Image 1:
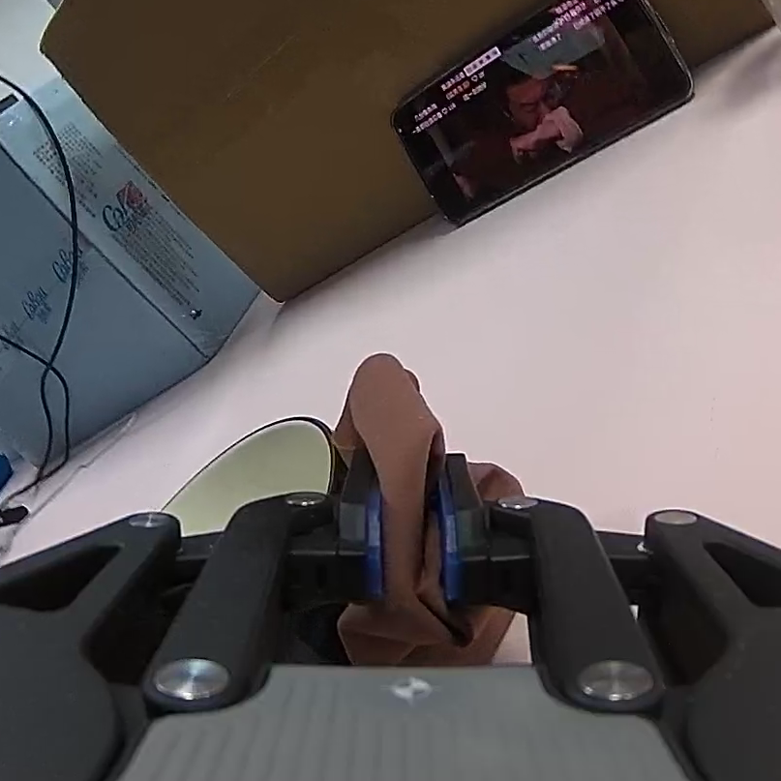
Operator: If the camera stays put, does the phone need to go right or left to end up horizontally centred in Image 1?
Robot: left
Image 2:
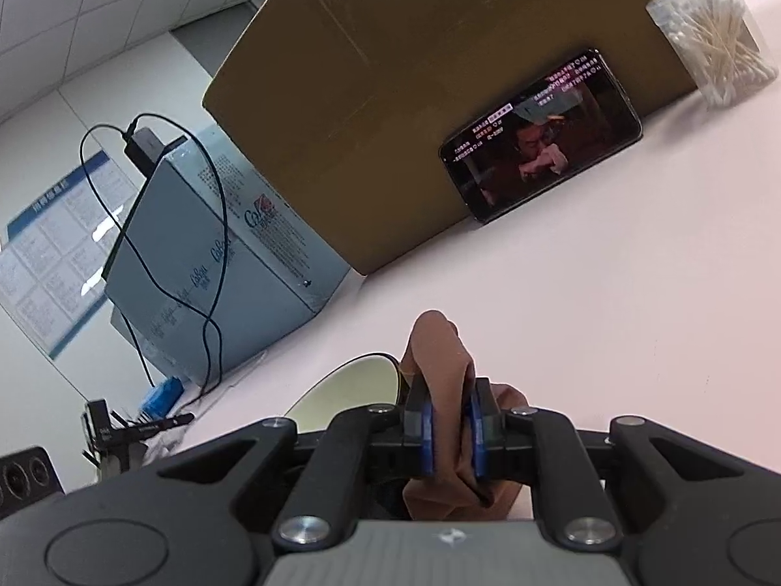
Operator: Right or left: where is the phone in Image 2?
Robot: right
